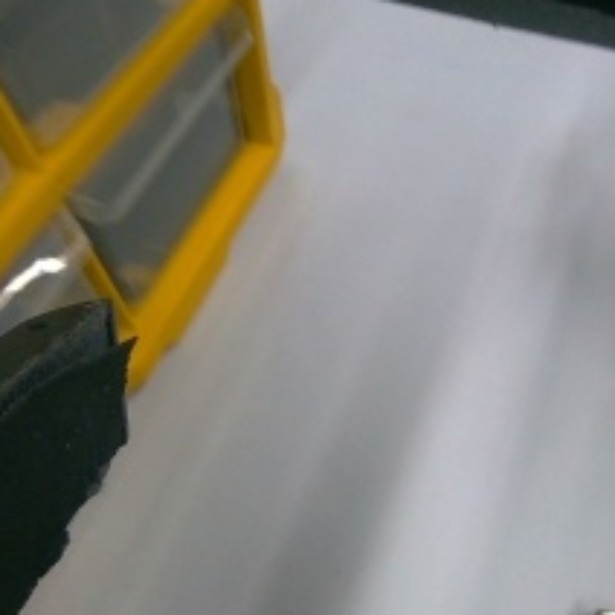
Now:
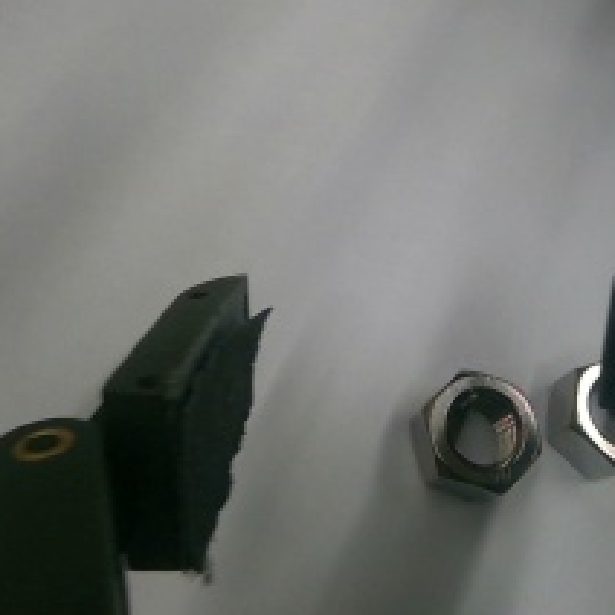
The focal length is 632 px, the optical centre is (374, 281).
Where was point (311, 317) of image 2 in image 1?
[510, 577]
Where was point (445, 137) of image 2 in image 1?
[563, 444]
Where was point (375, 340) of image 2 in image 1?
[547, 587]
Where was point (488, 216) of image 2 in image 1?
[597, 495]
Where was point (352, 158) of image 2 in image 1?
[513, 468]
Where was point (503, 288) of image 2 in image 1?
[612, 543]
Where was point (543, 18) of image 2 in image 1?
[609, 341]
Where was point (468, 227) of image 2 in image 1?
[586, 505]
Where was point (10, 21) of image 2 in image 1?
[314, 409]
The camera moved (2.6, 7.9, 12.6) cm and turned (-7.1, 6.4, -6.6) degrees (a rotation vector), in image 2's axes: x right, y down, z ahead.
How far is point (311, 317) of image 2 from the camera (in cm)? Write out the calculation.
In image 1: (510, 577)
Lens distortion: small
Corrected for the turn = (510, 577) rotated by (7.1, -6.4, 6.6) degrees = (405, 492)
Shift in y = 492 - 317 = 175 px
Pixels from centre = 492 - 281 = 211 px
Depth = (focal length · move down - pixels from centre · move ahead) / shift = (632 · 7.9 - 211 · 12.6) / 175 = (4992.8 - 2658.6) / 175 = 2334.2 / 175 = 13.3 cm
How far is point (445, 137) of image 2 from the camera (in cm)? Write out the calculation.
In image 1: (563, 444)
Lens distortion: small
Corrected for the turn = (563, 444) rotated by (7.1, -6.4, 6.6) degrees = (470, 375)
Shift in y = 375 - 137 = 238 px
Pixels from centre = 375 - 281 = 94 px
Depth = (focal length · move down - pixels from centre · move ahead) / shift = (632 · 7.9 - 94 · 12.6) / 238 = (4992.8 - 1184.4) / 238 = 3808.4 / 238 = 16.0 cm
